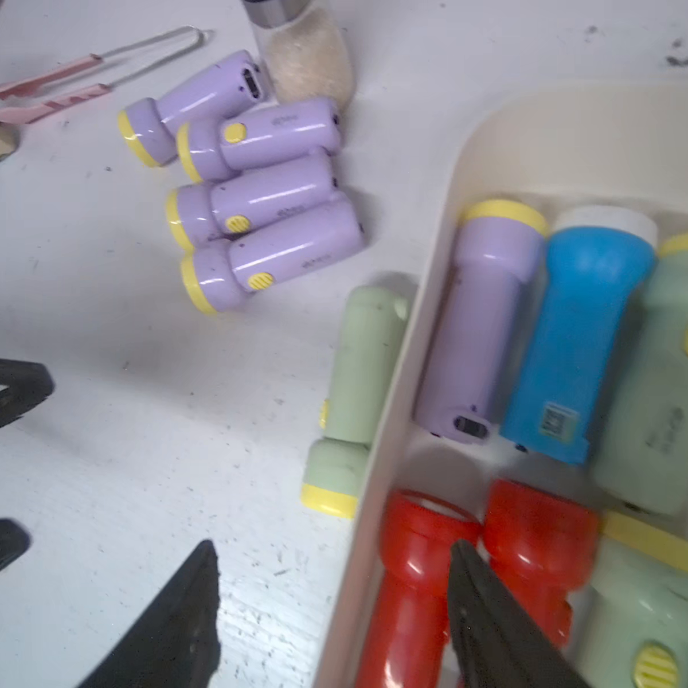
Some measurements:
Find the gripper-frame vertical offset from the pointing axis to the lilac plastic flashlight at (503, 230). Use m.
Answer:
up: 0.046
How much should the end effector move right or left, up or down, and forward or back to get to the lilac torch at (208, 211) (m)?
Answer:
left: 0.091 / up: 0.042 / forward: 0.218
How far does the hand have to reach forward to get level with the lilac plastic flashlight at (503, 230) (m)? Leave out the unit.
Answer:
0.142
How far across, left or right, is the lilac plastic flashlight at (503, 230) from the jaws (m)?
Answer:
right: 0.086
